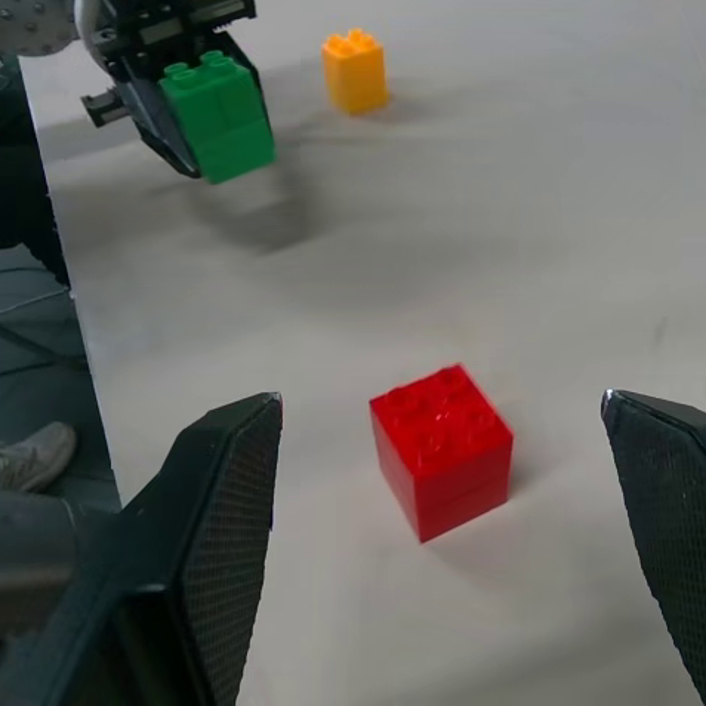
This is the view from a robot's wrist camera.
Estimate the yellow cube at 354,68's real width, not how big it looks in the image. 4.1 cm
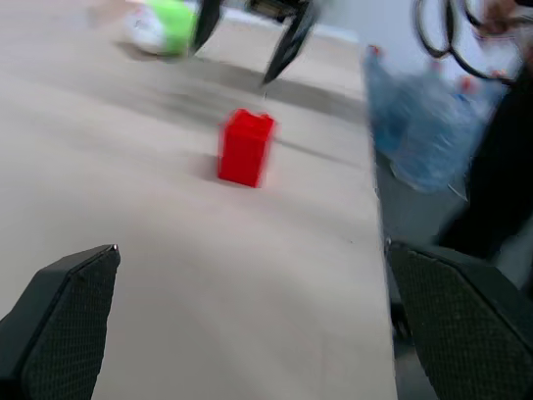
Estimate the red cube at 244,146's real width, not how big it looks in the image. 3.0 cm
